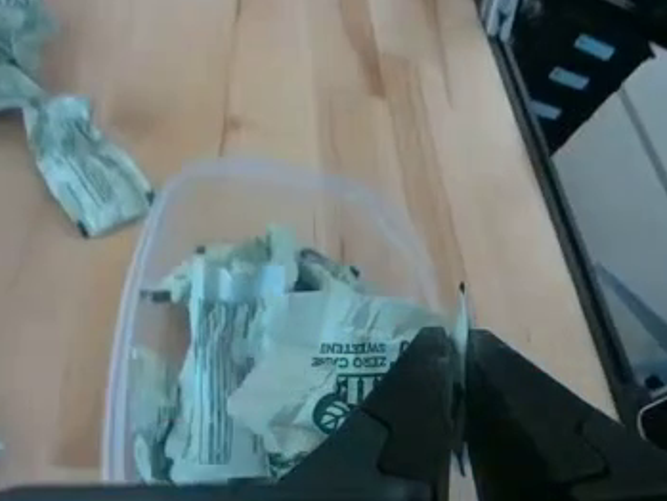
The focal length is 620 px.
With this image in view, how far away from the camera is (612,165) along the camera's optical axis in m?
2.032

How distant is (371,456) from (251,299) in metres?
0.104

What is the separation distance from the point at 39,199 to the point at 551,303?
0.745ft

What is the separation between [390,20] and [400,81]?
6.1 cm

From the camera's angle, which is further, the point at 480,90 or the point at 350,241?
the point at 480,90

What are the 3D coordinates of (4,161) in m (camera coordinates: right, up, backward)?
(-0.114, 0.031, -0.228)

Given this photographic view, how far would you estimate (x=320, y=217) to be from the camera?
0.272 metres

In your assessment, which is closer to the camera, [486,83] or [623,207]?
[486,83]

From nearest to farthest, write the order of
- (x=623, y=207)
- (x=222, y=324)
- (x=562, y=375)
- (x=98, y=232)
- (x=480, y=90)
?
(x=222, y=324), (x=98, y=232), (x=562, y=375), (x=480, y=90), (x=623, y=207)

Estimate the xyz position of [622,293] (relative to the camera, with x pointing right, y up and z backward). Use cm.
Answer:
(76.6, -11.5, -156.8)

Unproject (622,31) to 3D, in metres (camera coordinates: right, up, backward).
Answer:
(0.272, 0.207, -0.555)

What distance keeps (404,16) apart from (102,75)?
0.695ft

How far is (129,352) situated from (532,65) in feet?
1.742

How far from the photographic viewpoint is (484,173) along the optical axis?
341 millimetres

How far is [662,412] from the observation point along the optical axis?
0.249m

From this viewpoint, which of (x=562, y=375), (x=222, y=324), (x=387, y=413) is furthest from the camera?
(x=562, y=375)

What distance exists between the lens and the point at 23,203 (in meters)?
0.221

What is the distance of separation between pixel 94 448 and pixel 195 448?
47 mm

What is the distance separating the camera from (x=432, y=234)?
11.59 inches

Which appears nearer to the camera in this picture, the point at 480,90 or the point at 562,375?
the point at 562,375

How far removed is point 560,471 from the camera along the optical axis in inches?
2.31

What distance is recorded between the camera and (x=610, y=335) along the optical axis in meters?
0.302

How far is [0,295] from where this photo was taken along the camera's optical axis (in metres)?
0.200
